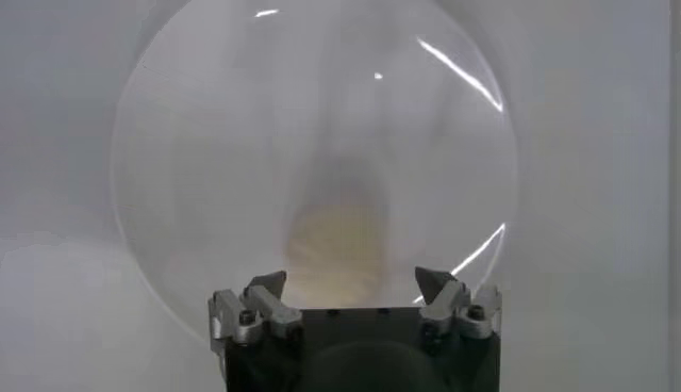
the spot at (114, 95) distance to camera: 11.1 inches
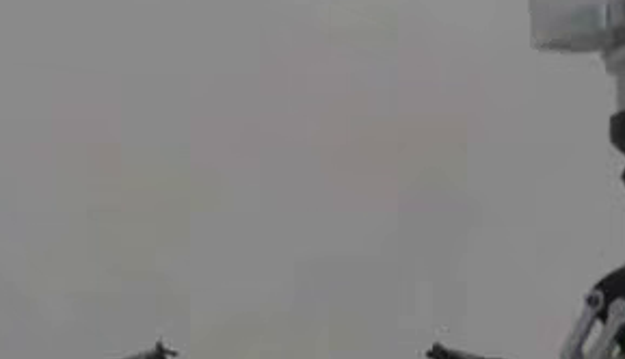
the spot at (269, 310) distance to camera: 23.8 inches
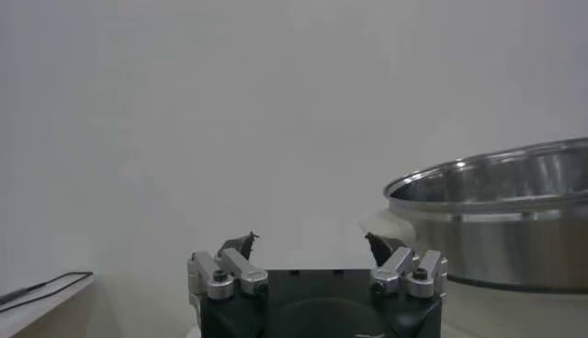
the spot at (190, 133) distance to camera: 23.3 inches
